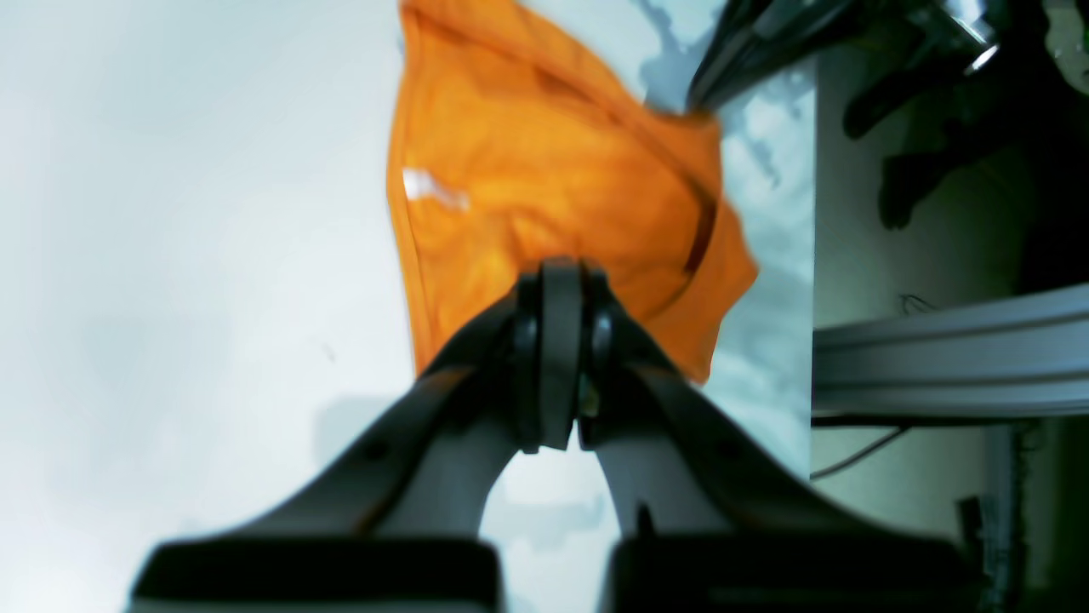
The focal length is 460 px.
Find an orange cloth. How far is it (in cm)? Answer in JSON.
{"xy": [576, 175], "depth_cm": 27.1}
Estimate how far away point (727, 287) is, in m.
0.28
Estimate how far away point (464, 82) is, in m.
0.25
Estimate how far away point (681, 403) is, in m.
0.07
